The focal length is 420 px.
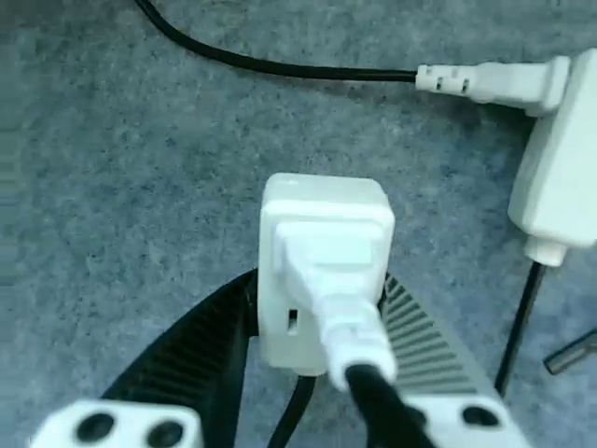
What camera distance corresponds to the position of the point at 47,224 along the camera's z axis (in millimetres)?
181

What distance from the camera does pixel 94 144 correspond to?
0.566 ft

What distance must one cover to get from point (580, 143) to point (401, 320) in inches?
2.59

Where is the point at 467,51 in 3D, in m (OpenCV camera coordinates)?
(0.055, -0.056, 0.138)

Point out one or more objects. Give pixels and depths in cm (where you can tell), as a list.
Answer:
- seated plug (328, 257): 10.2 cm
- carpet (111, 167): 17.2 cm
- white moulded plastic outlet block (322, 210): 10.3 cm
- black round cable (280, 64)

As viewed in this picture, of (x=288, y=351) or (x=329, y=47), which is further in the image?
(x=329, y=47)

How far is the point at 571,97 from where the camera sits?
111 mm

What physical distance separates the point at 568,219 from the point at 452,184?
3.7 centimetres

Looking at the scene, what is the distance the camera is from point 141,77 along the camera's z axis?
166mm

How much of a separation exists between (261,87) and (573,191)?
10.5 cm

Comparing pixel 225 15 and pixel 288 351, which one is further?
pixel 225 15

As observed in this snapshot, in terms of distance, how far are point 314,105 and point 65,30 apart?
0.109 meters

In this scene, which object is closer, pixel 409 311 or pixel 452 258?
pixel 409 311

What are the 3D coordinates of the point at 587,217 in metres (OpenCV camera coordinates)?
(0.076, -0.002, 0.111)

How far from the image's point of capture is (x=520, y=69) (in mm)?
119

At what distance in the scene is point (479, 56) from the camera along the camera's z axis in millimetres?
137

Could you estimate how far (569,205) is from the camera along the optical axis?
11.2cm

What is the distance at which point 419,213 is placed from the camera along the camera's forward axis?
14.5 cm
